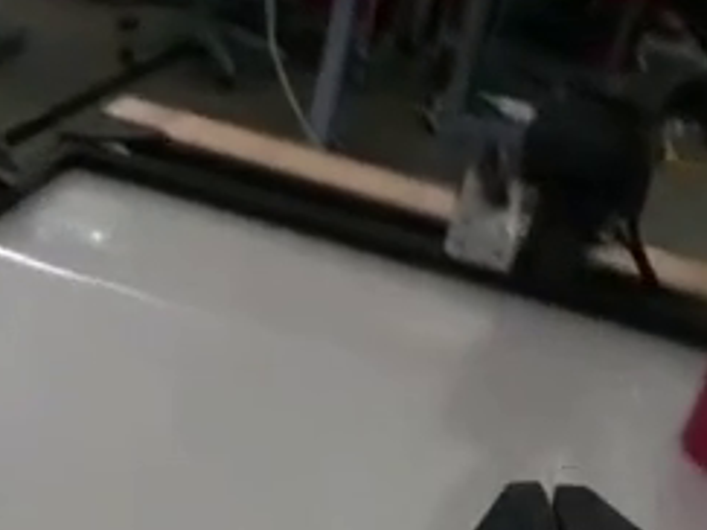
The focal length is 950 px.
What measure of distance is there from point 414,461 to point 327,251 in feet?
0.794

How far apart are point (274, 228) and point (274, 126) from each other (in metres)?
2.789

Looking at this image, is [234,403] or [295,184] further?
[295,184]

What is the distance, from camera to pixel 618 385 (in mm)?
615

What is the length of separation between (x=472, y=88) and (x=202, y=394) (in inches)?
107.44

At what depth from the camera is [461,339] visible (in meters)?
0.627

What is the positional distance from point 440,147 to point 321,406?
10.130 ft

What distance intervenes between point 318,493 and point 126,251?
0.828 feet

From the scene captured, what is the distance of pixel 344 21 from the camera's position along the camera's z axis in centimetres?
305.7

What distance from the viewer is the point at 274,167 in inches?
31.33

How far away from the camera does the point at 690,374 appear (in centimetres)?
64.8

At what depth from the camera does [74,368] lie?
1.699ft

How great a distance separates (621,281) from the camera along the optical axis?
72.9 cm

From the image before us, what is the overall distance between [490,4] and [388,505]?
2608 millimetres

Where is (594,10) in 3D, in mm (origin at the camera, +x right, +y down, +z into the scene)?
(937, -976, 3661)

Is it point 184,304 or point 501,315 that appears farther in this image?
point 501,315

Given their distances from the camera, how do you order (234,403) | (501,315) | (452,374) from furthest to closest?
(501,315), (452,374), (234,403)

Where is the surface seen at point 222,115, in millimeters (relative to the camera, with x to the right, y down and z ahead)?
(-447, -518, 3489)

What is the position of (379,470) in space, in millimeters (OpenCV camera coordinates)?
(14, 107, 486)

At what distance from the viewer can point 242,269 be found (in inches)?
25.78

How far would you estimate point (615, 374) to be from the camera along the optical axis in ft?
2.058

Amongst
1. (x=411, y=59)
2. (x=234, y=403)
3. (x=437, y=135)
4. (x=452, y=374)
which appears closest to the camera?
(x=234, y=403)
